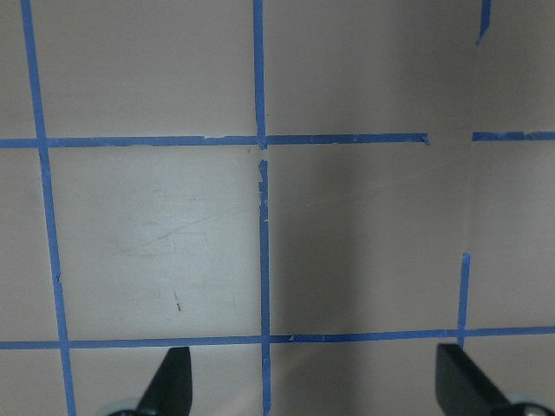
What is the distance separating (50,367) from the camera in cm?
48.4

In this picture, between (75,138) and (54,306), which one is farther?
(54,306)

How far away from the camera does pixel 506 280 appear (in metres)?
0.483

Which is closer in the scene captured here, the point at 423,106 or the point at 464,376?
the point at 464,376

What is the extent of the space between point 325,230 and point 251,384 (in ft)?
0.703

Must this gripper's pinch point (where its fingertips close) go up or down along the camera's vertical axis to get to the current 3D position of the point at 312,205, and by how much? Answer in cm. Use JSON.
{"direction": "up", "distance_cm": 6.0}

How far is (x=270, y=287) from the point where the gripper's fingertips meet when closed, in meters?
0.317

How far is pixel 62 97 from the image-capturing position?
16.78 inches

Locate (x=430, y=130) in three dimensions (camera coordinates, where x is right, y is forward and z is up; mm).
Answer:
(166, 446, 86)

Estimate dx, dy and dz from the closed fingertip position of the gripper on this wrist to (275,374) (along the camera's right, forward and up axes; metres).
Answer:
(-0.019, 0.335, -0.149)

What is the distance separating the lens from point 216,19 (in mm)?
417

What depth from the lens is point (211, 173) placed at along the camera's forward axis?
447mm

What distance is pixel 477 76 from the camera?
43.7cm

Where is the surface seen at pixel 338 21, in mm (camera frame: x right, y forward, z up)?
(60, 422, 196)

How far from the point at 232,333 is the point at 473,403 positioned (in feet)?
1.301

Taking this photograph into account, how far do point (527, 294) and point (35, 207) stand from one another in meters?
0.585

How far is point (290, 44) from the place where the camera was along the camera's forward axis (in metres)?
0.425

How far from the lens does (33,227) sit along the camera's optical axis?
0.451m

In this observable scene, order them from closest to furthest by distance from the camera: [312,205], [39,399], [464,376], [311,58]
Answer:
[464,376]
[311,58]
[312,205]
[39,399]

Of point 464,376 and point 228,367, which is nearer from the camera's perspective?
point 464,376

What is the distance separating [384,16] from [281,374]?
429 mm

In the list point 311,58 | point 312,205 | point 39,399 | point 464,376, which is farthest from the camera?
point 39,399

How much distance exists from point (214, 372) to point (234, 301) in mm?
96

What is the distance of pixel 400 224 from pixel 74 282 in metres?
0.384

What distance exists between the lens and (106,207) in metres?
0.450

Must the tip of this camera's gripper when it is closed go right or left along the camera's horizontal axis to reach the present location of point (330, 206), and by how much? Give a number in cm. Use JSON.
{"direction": "right", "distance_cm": 4.5}

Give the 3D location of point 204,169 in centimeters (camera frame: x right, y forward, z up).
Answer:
(-8.6, 44.6, 4.2)
